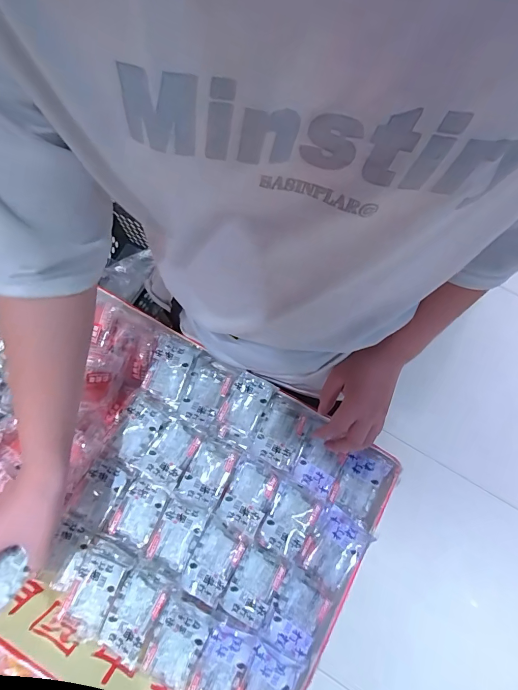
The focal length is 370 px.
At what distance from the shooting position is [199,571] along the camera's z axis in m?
0.514

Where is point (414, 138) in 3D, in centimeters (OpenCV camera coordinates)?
(8.2, -10.9, 19.2)

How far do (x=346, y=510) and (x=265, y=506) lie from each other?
120 mm

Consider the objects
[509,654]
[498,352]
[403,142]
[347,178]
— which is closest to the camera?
[403,142]

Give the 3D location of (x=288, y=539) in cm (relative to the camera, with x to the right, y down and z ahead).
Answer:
(4.2, 27.7, 51.9)

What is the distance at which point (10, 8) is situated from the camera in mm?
172

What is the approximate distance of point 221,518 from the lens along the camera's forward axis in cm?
53.2

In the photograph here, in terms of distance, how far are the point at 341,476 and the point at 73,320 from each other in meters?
0.432

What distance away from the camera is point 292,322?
345mm

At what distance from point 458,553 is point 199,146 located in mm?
1961

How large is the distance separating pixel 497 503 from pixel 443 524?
253 mm

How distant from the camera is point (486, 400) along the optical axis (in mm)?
1899

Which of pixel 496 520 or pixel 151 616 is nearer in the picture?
pixel 151 616

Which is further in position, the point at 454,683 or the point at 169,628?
the point at 454,683

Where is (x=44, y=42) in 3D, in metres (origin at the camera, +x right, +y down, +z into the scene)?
(-0.108, -0.152, 0.184)

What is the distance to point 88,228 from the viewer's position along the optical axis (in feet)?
1.097

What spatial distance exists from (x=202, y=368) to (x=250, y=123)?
42.5 cm

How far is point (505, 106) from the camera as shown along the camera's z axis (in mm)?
177

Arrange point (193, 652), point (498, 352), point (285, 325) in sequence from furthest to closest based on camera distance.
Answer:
1. point (498, 352)
2. point (193, 652)
3. point (285, 325)

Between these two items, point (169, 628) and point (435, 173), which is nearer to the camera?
point (435, 173)

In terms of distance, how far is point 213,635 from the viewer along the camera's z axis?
0.484 m

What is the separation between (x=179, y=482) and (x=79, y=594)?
0.600 feet

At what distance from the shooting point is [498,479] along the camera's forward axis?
65.75 inches
